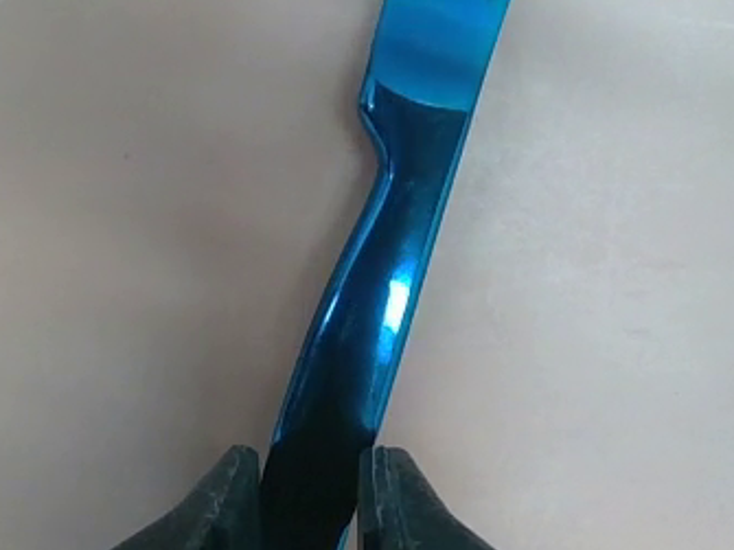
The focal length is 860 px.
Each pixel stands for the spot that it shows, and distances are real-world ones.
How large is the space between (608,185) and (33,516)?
126 mm

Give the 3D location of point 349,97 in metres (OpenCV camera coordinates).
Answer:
(-0.003, -0.031, 0.157)

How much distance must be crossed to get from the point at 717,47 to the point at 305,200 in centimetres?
7.8

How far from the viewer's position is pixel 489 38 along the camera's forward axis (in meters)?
0.144

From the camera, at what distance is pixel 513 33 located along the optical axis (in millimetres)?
156

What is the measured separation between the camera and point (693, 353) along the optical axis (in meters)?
0.164

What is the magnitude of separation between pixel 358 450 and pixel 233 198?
0.051m

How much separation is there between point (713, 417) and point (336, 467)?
7.5cm

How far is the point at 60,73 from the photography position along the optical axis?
0.156 m

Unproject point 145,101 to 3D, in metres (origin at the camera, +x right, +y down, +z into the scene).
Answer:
(-0.039, -0.030, 0.156)

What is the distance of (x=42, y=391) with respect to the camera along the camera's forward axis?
0.529ft

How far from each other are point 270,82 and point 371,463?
0.228ft

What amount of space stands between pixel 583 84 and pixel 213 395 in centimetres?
8.8

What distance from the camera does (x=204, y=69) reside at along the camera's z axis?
0.511 feet

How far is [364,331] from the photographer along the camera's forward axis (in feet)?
0.482

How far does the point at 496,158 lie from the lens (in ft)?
0.520

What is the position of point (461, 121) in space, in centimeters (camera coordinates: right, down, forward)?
(1.5, -2.5, 14.6)

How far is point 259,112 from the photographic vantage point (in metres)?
0.157
